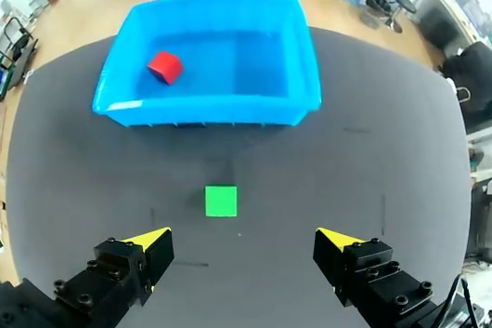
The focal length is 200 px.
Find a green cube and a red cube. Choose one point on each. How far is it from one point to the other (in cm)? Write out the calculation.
Green cube: at (220, 197), depth ≈ 18.6 cm
Red cube: at (166, 67), depth ≈ 19.9 cm
Difference in the image plane ≈ 16.4 cm
Depth difference = 19.9 − 18.6 = 1.3 cm
Distance = √(difference in the image plane² + depth difference²) = √(16.4² + 1.3²) = 16.5 cm
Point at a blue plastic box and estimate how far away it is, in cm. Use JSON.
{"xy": [243, 44], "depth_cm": 24.0}
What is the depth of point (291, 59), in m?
0.217
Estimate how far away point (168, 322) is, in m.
0.186
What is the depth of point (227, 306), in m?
0.196
